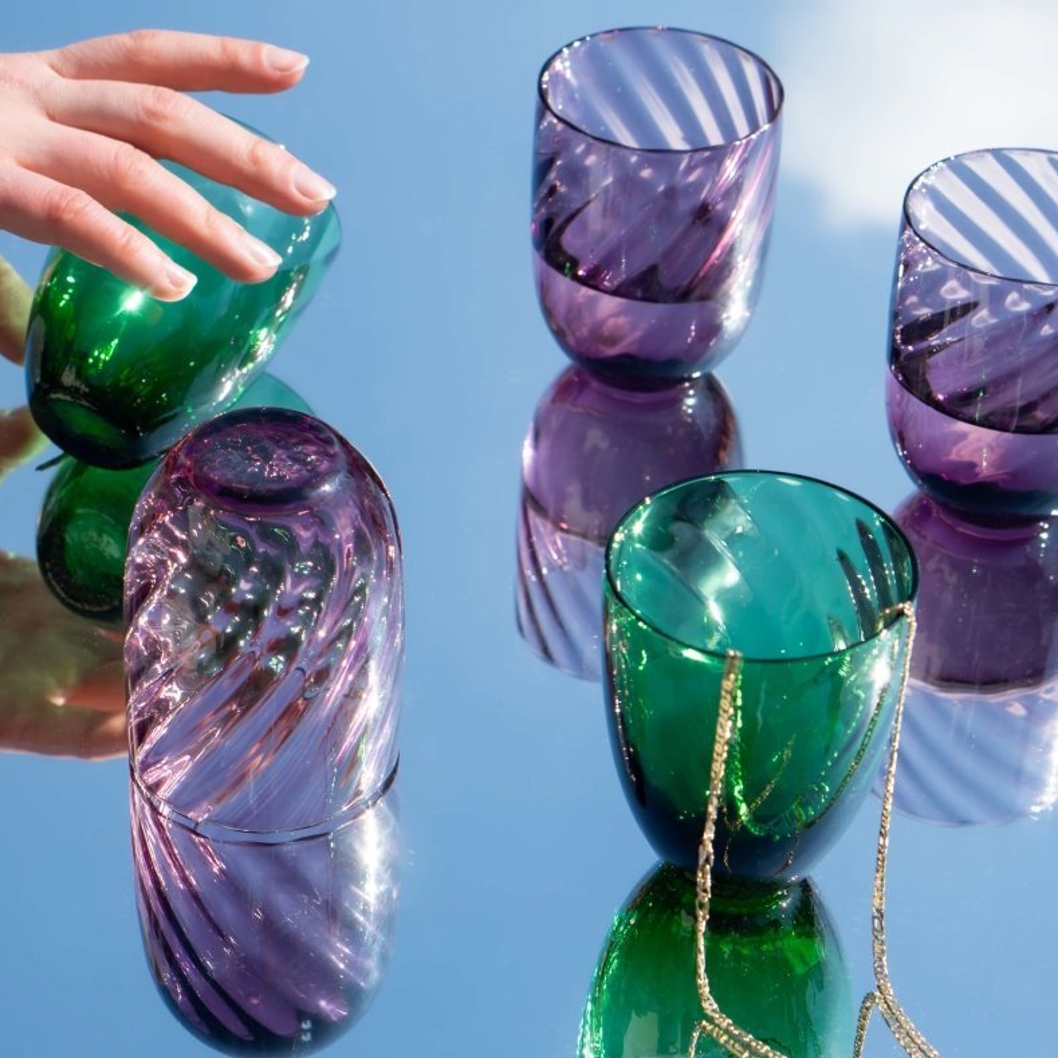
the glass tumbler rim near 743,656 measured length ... 9 centimeters
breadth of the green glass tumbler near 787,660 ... 8 centimeters
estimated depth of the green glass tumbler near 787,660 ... 81 centimeters
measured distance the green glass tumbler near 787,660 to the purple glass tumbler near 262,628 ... 15 centimeters
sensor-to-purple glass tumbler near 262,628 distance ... 87 centimeters
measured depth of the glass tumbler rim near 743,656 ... 82 centimeters
